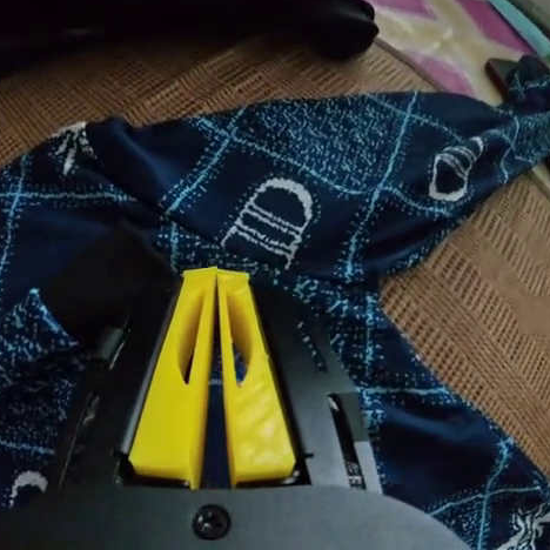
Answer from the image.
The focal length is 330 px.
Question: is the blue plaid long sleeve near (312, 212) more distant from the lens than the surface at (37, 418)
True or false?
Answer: True

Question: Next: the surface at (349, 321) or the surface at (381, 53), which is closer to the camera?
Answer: The surface at (349, 321)

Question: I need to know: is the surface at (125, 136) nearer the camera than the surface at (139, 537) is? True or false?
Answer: False

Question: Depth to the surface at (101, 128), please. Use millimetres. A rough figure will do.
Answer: 216 mm

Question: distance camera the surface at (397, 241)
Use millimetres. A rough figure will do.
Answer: 249 mm

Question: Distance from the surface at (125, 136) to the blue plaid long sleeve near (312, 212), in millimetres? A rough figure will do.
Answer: 153 mm

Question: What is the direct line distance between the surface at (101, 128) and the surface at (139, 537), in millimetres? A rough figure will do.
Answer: 260 mm

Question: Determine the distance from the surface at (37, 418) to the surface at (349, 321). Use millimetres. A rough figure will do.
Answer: 217 mm

